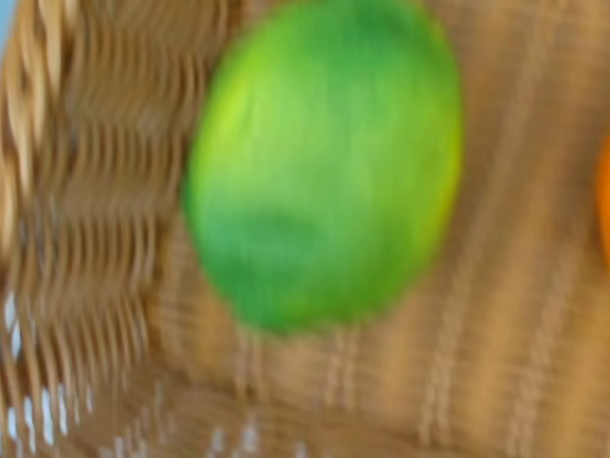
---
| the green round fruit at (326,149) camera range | 19.1 centimetres |
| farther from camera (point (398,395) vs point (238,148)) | Point (398,395) |
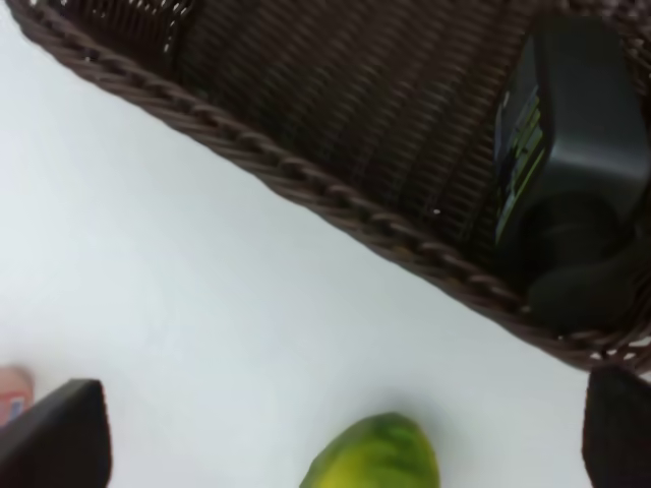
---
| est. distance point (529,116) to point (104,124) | 22.3 centimetres |
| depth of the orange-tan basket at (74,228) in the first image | 20.9 centimetres |
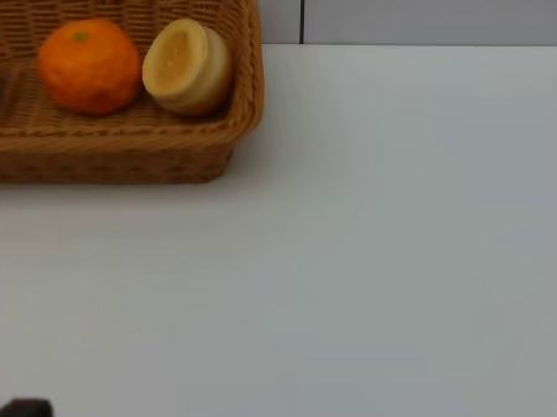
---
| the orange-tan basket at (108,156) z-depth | 51.9 centimetres |
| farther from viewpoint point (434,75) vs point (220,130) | Point (434,75) |
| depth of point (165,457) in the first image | 22.2 centimetres |
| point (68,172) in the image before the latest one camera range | 33.4 centimetres |
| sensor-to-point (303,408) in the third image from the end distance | 24.9 centimetres |
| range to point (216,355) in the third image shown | 44.7 centimetres |
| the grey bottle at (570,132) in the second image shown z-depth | 20.6 centimetres |
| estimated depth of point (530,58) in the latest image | 68.1 centimetres |
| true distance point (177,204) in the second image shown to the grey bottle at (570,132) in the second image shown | 20.2 centimetres |
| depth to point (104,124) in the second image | 33.6 centimetres |
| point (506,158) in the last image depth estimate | 57.8 centimetres |
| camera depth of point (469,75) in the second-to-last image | 31.3 centimetres |
